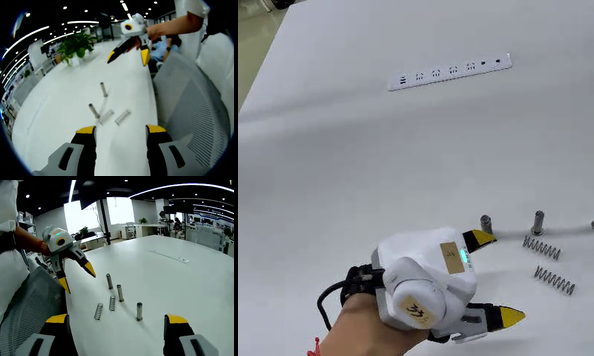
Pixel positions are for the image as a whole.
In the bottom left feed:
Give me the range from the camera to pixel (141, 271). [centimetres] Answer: Around 41.6 cm.
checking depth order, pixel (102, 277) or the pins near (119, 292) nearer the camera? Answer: The pins near (119, 292).
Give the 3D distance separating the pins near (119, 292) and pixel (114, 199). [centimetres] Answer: Around 561.6 cm.
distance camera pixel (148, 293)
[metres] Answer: Around 0.286 m.
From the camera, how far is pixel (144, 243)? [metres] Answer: Around 0.843 m.
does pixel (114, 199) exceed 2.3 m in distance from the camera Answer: Yes.
